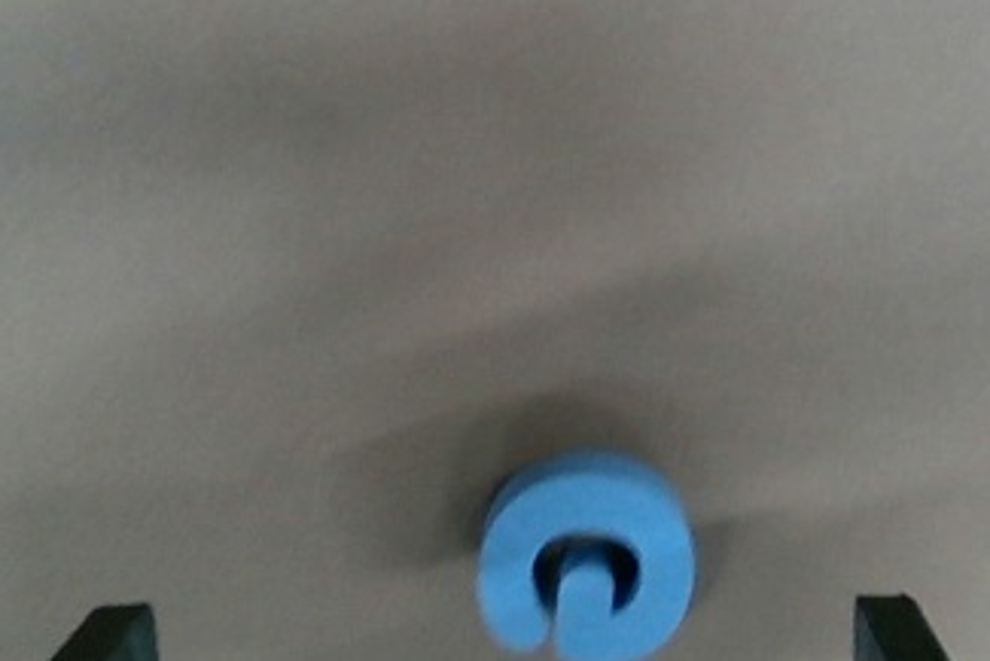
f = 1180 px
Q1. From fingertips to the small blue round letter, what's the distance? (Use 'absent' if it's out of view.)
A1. Approximately 0.014 m

